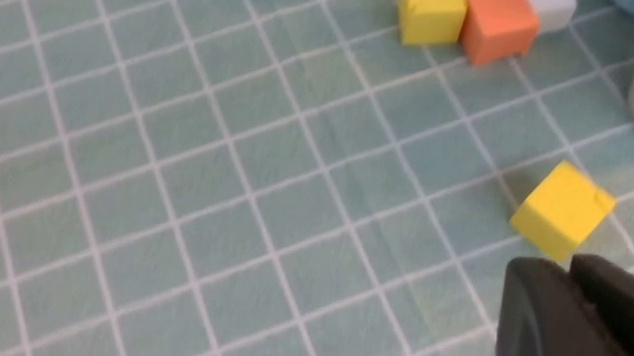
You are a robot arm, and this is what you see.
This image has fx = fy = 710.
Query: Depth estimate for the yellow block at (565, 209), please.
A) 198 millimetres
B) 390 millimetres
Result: B
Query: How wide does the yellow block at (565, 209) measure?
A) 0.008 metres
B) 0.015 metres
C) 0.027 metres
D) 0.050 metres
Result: D
